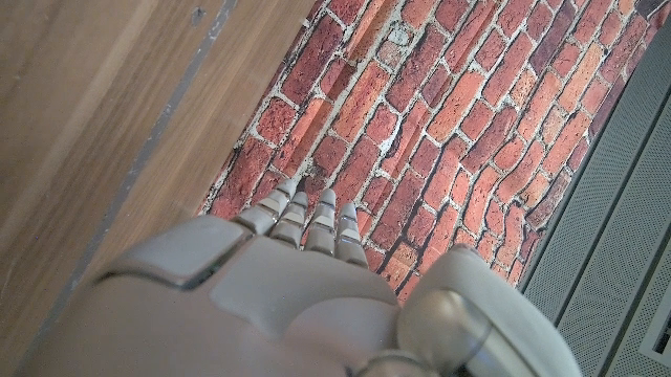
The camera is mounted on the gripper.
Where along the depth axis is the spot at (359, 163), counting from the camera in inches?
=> Roughly 21.2 in
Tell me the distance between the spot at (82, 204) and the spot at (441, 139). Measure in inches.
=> Roughly 24.9 in
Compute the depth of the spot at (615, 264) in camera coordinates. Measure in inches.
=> Roughly 41.5 in
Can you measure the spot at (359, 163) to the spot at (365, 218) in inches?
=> Roughly 4.7 in
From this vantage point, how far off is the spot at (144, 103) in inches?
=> Roughly 7.5 in
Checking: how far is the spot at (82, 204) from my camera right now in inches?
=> Roughly 7.2 in
